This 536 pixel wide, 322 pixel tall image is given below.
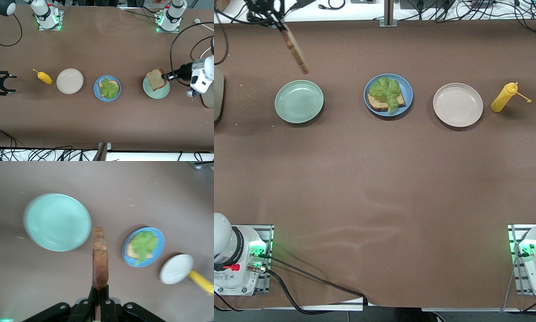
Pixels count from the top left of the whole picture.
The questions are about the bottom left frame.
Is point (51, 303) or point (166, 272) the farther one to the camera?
point (166, 272)

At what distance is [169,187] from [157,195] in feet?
0.186

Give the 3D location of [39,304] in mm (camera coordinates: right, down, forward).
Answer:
(-293, 259, 547)

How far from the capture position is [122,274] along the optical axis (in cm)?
59.7

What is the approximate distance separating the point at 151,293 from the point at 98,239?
0.662 m

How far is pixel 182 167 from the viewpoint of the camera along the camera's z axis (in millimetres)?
474

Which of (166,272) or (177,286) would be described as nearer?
(166,272)

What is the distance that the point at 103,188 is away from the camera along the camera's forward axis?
43.5 cm

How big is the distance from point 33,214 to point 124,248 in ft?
1.142

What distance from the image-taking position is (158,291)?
0.719 metres

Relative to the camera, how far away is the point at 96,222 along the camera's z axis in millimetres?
472

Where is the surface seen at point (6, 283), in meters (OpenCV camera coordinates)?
(-0.376, 0.150, 0.476)

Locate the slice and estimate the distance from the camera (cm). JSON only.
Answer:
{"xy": [100, 261], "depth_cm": 13.8}

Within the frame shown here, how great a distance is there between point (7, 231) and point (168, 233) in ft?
2.019

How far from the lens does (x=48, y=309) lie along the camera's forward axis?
106 mm

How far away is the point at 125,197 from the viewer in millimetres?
465

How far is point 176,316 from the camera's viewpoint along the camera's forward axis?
0.882 m
